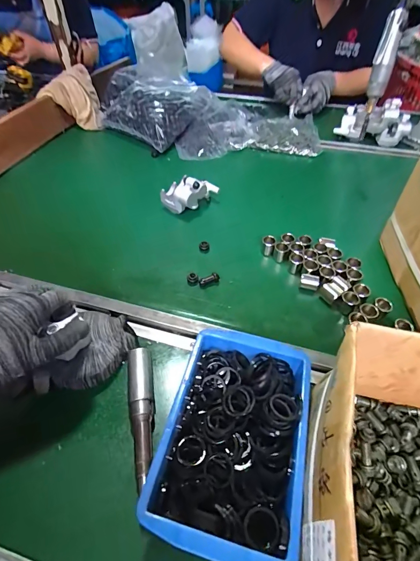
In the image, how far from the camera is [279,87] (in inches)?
33.66

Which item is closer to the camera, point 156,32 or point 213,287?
point 213,287

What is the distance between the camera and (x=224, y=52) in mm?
1015

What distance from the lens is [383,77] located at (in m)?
0.68

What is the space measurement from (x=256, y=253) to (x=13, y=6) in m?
1.40

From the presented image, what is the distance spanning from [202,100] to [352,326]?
0.80 meters

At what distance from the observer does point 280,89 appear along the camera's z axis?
0.85 m

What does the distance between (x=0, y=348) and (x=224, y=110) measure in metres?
0.84

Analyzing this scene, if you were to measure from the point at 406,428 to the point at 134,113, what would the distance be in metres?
0.83

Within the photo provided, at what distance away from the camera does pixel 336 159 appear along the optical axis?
2.503 feet

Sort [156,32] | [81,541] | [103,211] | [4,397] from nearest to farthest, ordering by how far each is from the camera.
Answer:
[81,541], [4,397], [103,211], [156,32]

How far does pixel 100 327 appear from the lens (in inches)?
16.45

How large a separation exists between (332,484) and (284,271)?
1.180ft

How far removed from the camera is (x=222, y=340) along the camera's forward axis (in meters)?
0.39

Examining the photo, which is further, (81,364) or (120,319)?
(120,319)

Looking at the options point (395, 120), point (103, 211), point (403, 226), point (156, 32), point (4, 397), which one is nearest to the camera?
point (4, 397)

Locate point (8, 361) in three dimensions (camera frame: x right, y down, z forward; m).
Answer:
(-0.195, 0.078, 0.299)

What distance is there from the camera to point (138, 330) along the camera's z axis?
45.7cm

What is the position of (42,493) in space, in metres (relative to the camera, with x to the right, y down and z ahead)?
(-0.173, 0.221, 0.320)

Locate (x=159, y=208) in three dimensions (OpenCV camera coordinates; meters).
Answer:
(-0.155, -0.220, 0.942)

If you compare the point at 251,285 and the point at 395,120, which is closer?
the point at 251,285

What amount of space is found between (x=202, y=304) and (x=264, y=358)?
14.0cm

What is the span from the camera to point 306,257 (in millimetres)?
511
